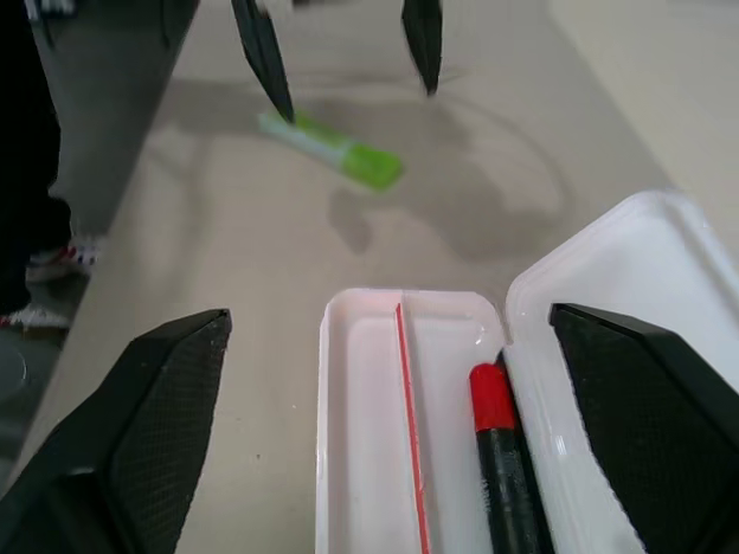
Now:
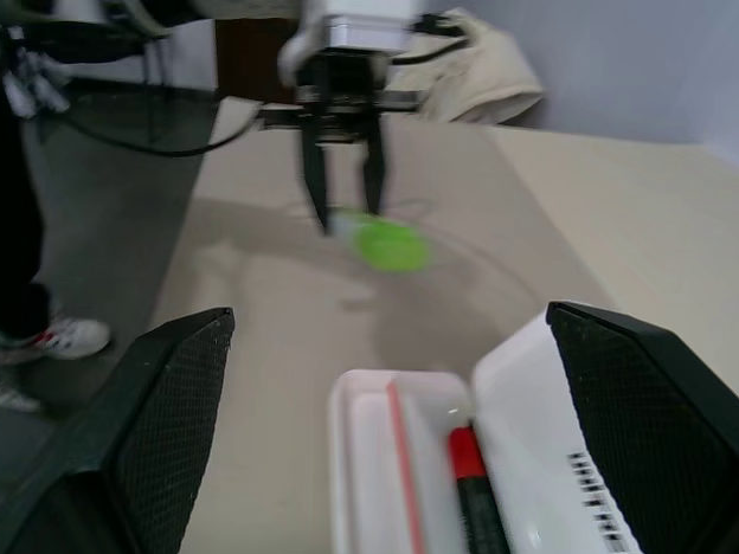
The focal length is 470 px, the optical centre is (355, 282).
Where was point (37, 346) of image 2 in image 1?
[62, 262]
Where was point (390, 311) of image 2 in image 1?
[403, 214]
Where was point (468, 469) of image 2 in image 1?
[493, 419]
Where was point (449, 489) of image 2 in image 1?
[468, 441]
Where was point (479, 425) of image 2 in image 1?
[512, 359]
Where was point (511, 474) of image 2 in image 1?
[551, 428]
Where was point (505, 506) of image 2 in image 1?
[541, 467]
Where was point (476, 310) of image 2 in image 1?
[515, 211]
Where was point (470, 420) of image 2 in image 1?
[501, 354]
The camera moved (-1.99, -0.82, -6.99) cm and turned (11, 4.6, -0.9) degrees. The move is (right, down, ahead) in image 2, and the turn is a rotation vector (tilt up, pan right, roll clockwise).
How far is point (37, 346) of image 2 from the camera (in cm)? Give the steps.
In image 1: (62, 262)
Lens distortion: small
Without the rotation = (62, 262) rotated by (-11, -4.6, 0.9) degrees = (3, 349)
Shift in x = 3 − 37 = -34 px
Pixels from centre = 3 − 355 = -352 px
Depth = (focal length × move right − pixels from centre × move ahead) / shift = (470 × (-1.99) − (-352) × (-6.99)) / (-34) = (-935.3 − 2460.48) / (-34) = -3395.78 / (-34) = 99.9 cm
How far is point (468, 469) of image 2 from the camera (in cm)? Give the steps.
In image 1: (493, 419)
Lens distortion: small
Without the rotation = (493, 419) rotated by (-11, -4.6, 0.9) degrees = (459, 522)
Shift in y = 522 − 469 = 53 px
Pixels from centre = 522 − 282 = 240 px
Depth = (focal length × move down − pixels from centre × move ahead) / shift = (470 × (-0.82) − 240 × (-6.99)) / 53 = (-385.4 − (-1677.6)) / 53 = 1292.2 / 53 = 24.4 cm
